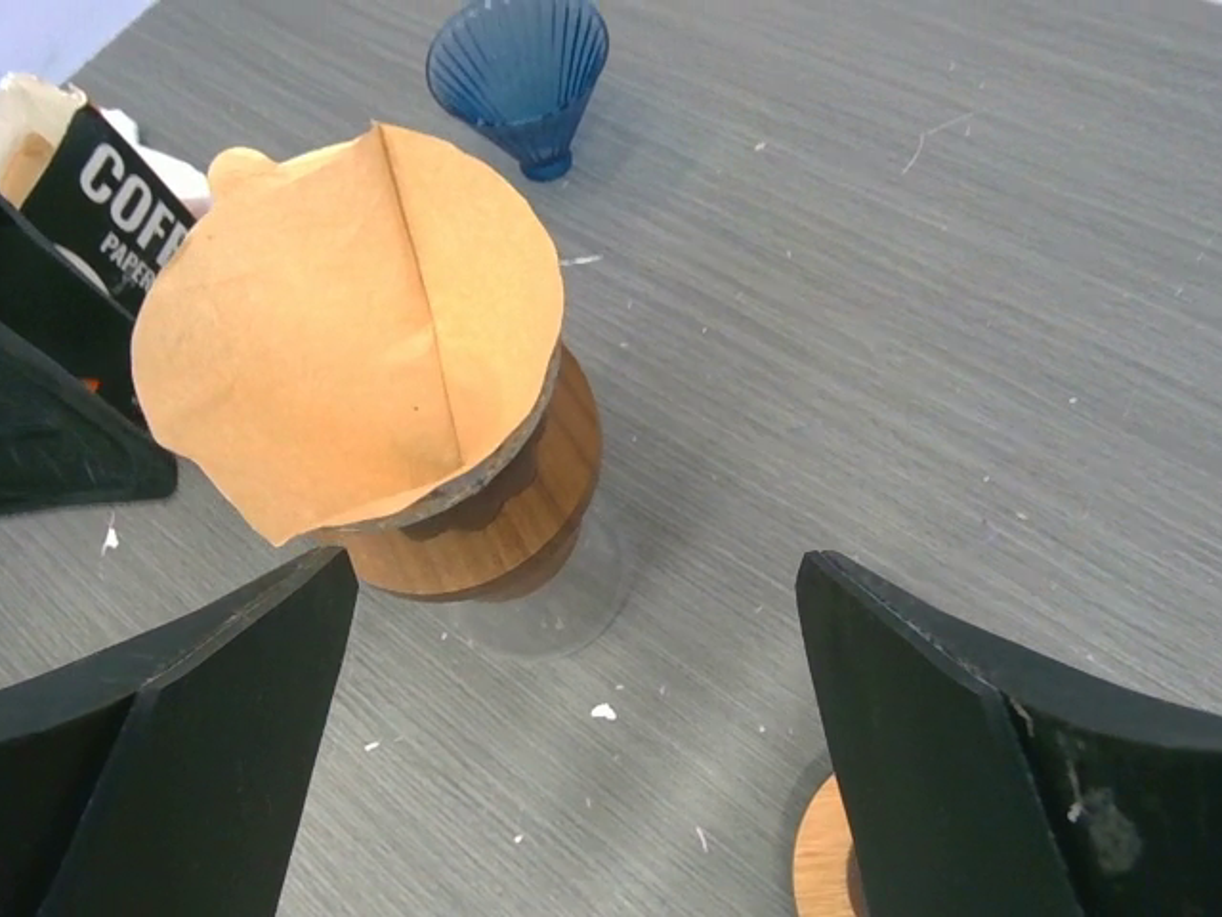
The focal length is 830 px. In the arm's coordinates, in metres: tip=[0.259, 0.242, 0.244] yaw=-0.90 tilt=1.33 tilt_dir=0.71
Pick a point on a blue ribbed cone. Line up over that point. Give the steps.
Blue ribbed cone: pixel (520, 48)
Where the gripper would land: (664, 741)
Offset right in the picture ≈ -0.054 m
Offset up in the picture ≈ 0.342 m
Picture right, in the arm's axes = (cos(yaw), sin(yaw)) = (cos(-0.90), sin(-0.90)) = (0.622, -0.783)
Picture up, in the arm's axes = (-sin(yaw), cos(yaw)) = (0.783, 0.622)
Move = offset right * picture right + offset up * picture up = -0.054 * (0.622, -0.783) + 0.342 * (0.783, 0.622) = (0.234, 0.255) m
Target = tip + move = (0.259, 0.242) + (0.234, 0.255) = (0.493, 0.497) m
Distance to move = sqrt(0.234^2 + 0.255^2) = 0.346 m
Already lined up (within 0.02 m)? 0.346 >= 0.02, so no
